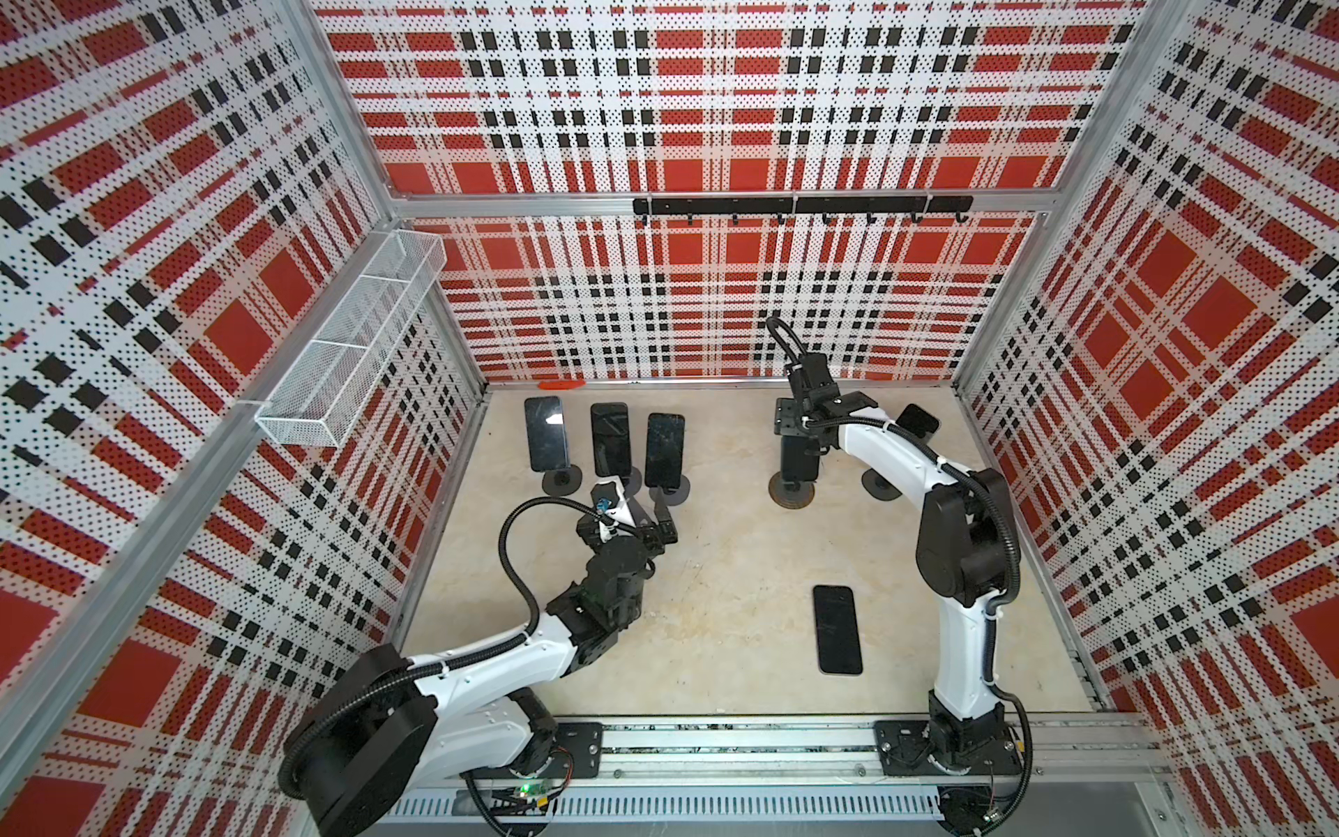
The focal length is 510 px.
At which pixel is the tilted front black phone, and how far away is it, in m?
(838, 643), 0.843 m
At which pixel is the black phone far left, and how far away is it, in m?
(540, 413), 0.992 m
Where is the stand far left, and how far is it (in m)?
(558, 482), 1.052 m
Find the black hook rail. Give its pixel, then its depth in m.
(916, 206), 0.894 m
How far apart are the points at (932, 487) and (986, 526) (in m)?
0.08
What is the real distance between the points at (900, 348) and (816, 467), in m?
0.43
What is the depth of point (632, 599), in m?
0.64
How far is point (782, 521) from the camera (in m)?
1.00
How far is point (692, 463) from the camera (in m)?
1.09
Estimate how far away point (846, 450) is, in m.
0.70
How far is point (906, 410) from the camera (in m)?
0.96
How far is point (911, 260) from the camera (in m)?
1.03
